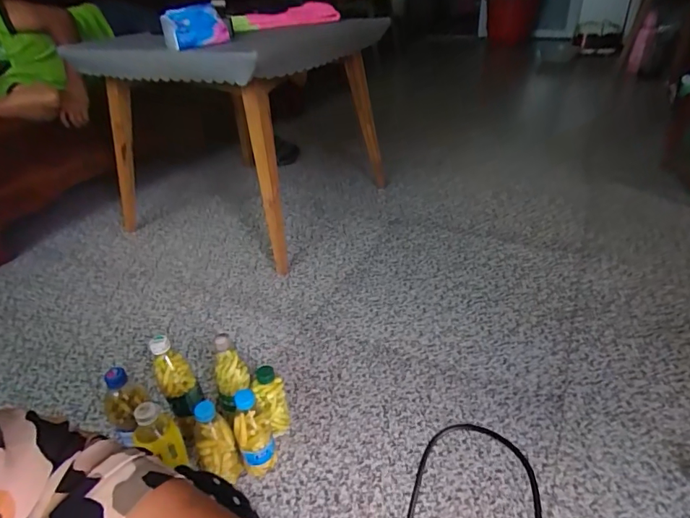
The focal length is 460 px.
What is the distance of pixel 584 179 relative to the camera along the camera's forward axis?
1792 mm

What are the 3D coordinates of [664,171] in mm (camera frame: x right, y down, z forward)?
(1220, -335, 1752)

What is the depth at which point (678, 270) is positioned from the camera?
125.8cm

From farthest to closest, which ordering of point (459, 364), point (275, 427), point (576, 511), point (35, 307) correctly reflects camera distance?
point (35, 307) → point (459, 364) → point (275, 427) → point (576, 511)

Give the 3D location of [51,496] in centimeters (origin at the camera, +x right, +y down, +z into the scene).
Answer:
(-16.3, 13.2, 25.4)

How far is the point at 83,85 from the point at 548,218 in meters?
1.648

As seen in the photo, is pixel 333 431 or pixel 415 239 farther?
pixel 415 239

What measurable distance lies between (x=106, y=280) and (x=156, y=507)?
1279mm

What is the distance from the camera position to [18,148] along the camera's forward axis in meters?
1.473

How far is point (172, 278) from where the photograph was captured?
135.6 cm

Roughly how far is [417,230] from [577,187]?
725 millimetres

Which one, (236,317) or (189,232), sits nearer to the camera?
(236,317)

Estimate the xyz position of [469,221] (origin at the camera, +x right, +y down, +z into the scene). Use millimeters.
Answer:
(408, -121, 1497)

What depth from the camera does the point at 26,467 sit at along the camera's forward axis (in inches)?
9.70

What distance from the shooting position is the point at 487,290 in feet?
3.982

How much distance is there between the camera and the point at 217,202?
1770 millimetres

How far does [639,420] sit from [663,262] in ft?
2.047

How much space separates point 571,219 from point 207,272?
118.4cm

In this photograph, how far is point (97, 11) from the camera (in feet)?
5.873

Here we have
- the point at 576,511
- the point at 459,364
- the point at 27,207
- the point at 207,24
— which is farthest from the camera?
the point at 27,207

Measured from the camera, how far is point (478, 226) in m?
1.478

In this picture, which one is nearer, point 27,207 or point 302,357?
point 302,357

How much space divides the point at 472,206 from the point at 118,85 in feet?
4.030
